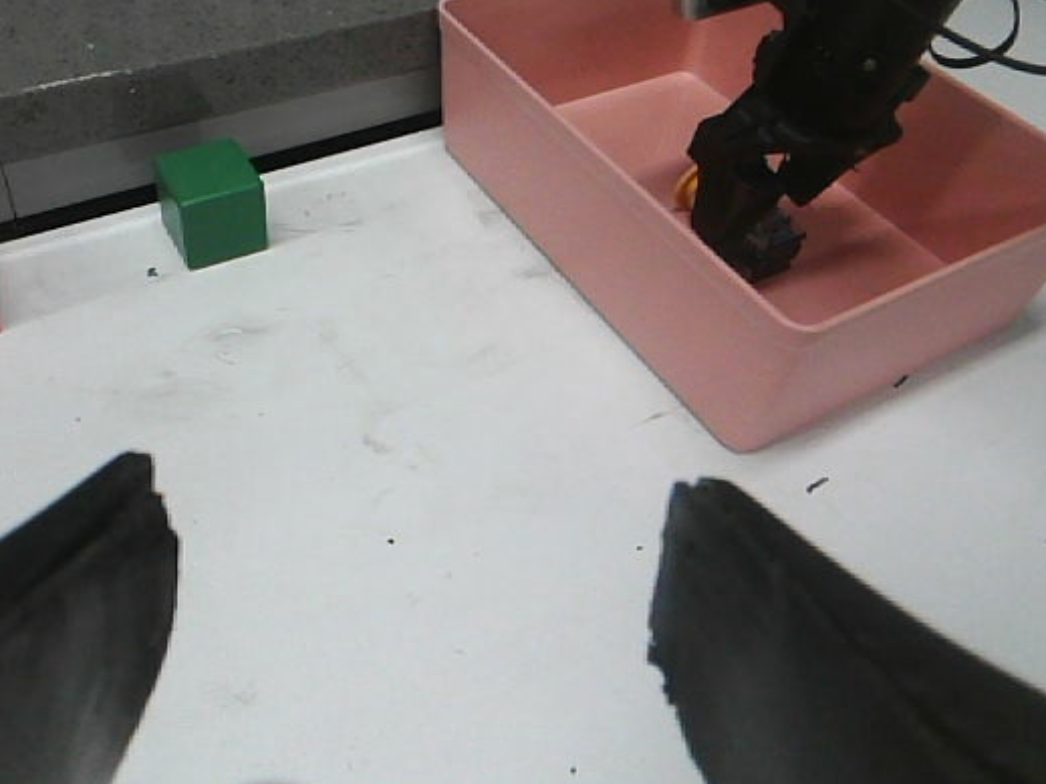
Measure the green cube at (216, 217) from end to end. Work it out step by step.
Physical span: about 6.4 cm
Opposite edges: (199, 147), (226, 258)
Span in pixels = sqrt((226 - 199)^2 + (258 - 147)^2) = 114 px
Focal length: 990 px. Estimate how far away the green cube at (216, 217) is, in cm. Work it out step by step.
Depth = focal length * physical span / span in pixels = 990 * 6.4 / 114 = 55.6 cm
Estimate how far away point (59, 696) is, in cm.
8.6
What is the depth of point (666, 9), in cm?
70.2
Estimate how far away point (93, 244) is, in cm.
57.2
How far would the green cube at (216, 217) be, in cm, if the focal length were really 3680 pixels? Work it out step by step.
Depth = focal length * physical span / span in pixels = 3680 * 6.4 / 114 = 206.6 cm
